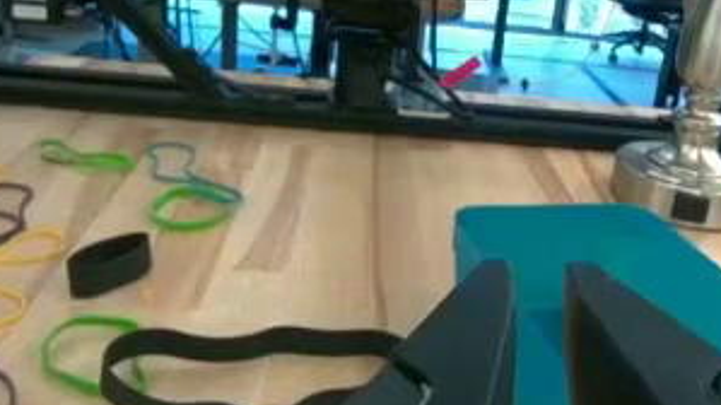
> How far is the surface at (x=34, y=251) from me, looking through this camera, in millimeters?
505 mm
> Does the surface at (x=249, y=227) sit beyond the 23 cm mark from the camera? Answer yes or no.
Yes
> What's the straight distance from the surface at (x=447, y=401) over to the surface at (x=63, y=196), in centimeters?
55.5 cm
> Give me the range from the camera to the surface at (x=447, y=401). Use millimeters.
67 mm
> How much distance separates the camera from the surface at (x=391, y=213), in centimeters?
59.0 cm
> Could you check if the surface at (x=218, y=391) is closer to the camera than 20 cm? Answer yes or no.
No
